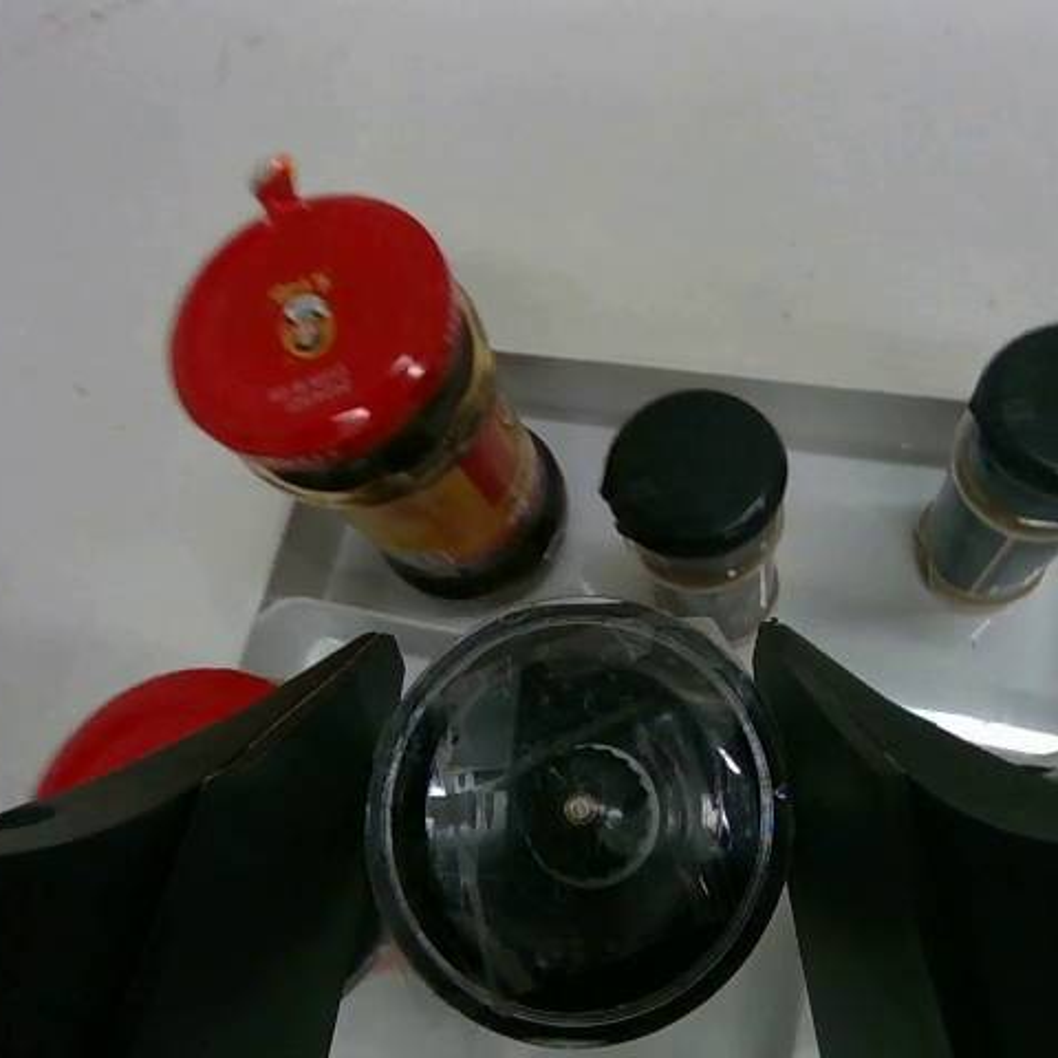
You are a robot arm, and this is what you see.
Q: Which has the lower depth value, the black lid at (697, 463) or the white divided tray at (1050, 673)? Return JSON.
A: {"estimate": "black lid"}
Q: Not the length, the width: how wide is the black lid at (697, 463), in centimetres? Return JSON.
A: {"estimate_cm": 4.0}
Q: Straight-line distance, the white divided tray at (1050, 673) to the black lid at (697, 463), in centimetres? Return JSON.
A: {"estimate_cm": 14.7}
